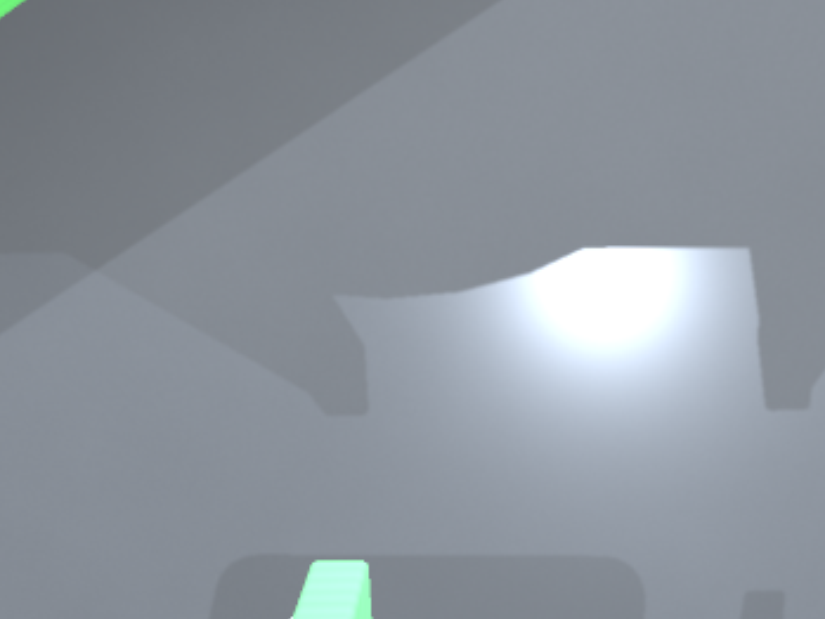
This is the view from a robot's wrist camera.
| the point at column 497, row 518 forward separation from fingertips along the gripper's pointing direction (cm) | 3.5 |
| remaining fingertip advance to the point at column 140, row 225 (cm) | 3.6 |
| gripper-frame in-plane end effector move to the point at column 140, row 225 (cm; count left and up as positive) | +6.1, +3.2 |
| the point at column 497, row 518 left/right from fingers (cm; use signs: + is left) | +1.4 |
